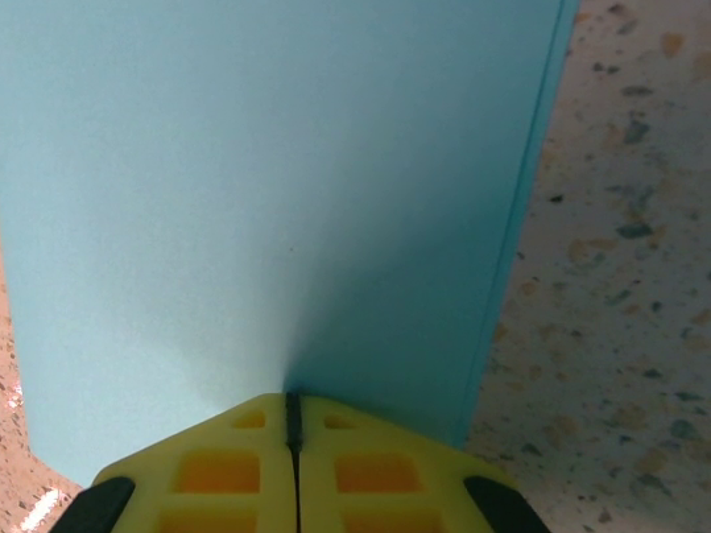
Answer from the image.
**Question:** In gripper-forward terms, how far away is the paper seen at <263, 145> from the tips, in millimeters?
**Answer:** 8 mm

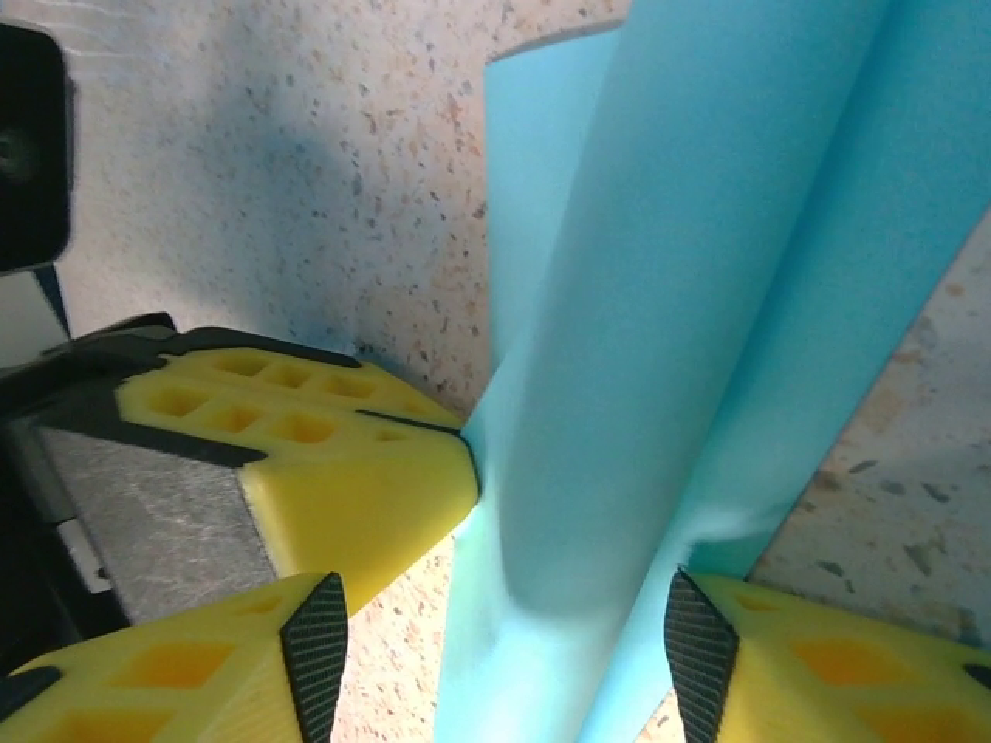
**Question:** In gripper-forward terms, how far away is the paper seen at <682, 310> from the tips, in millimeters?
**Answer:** 5 mm

